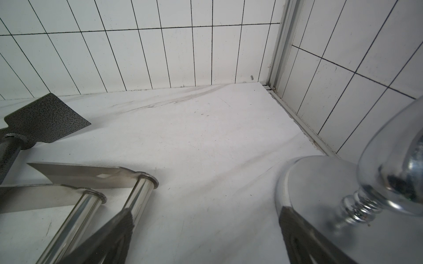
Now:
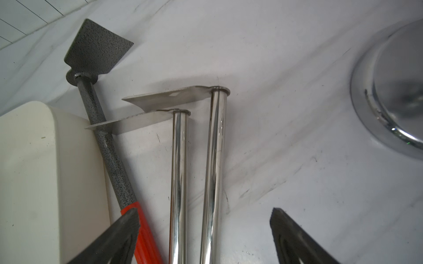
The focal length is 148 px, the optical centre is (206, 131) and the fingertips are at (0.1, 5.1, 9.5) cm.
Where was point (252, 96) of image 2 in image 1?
[183, 193]
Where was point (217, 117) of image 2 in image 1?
[133, 206]
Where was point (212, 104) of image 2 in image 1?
[133, 190]
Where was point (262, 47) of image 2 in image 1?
[203, 152]
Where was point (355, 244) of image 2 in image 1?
out of view
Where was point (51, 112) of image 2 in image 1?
out of view
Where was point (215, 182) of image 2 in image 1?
out of view
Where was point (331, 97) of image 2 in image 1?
[259, 209]
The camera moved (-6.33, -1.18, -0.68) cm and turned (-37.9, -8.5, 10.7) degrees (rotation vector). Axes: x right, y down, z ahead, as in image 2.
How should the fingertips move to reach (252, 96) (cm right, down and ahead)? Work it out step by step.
In image 1: (183, 193)
Lens distortion: small
With the camera's turn undone = (183, 193) rotated by (37.9, 8.5, -10.7) degrees = (208, 92)
Parallax in x = 208 - 252 = -44 px
Pixels from centre = 208 - 206 = 2 px
Depth = (focal length * move right - pixels from centre * move ahead) / parallax = (148 * (-6.33) - 2 * (-0.68)) / (-44) = (-936.84 - (-1.36)) / (-44) = -935.48 / (-44) = 21.3 cm
Right of the camera: about 6.6 cm
Down from the camera: about -4.7 cm
Offset = (right, down, depth) - fingertips = (6.6, -4.7, 21.3) - (0.1, 5.1, 9.5) = (6.5, -9.8, 11.8) cm
Would the fingertips close on that exact spot? no
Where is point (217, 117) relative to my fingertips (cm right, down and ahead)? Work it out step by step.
In image 1: (133, 206)
Lens distortion: small
With the camera's turn undone = (133, 206) rotated by (37.9, 8.5, -10.7) degrees = (169, 110)
Parallax in x = 169 - 217 = -48 px
Pixels from centre = 169 - 206 = -37 px
Depth = (focal length * move right - pixels from centre * move ahead) / parallax = (148 * (-6.33) - (-37) * (-0.68)) / (-48) = (-936.84 - 25.16) / (-48) = -962 / (-48) = 20.0 cm
Right of the camera = (x - centre x) * depth / focal length = (217 - 206) * 20.0 / 148 = 1.5 cm
Down from the camera = (y - centre y) * depth / focal length = (117 - 131) * 20.0 / 148 = -1.9 cm
Offset = (right, down, depth) - fingertips = (1.5, -1.9, 20.0) - (0.1, 5.1, 9.5) = (1.4, -7.0, 10.5) cm
Would the fingertips close on that exact spot? no
